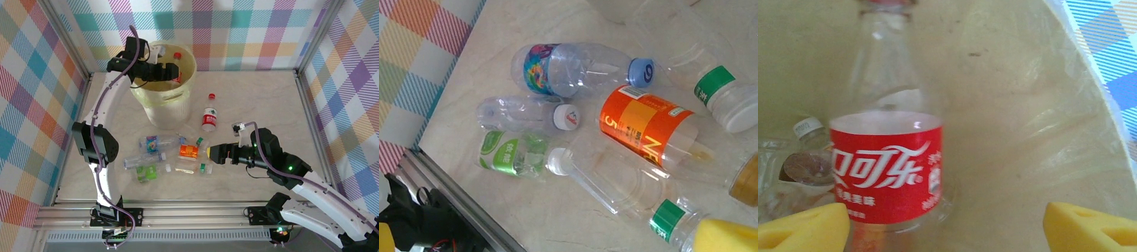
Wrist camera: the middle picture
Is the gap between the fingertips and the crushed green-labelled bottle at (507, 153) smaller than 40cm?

yep

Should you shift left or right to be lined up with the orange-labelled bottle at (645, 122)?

right

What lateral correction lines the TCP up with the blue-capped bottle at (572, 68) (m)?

right: 0.040m

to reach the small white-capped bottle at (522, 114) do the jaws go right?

nope

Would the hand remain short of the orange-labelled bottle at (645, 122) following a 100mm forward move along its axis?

yep

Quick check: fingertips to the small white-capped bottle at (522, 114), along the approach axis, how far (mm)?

309mm

